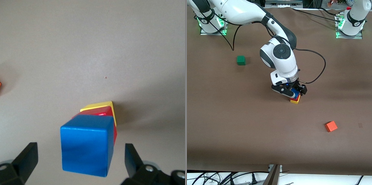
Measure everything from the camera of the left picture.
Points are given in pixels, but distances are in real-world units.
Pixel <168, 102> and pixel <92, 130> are 18 centimetres apart.
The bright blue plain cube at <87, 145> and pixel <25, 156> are 6 centimetres apart.
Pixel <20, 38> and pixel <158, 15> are 28 centimetres apart.
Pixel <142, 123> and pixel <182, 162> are 10 centimetres apart.
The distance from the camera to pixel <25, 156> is 12 centimetres.
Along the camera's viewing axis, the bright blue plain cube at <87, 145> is 15 centimetres out.
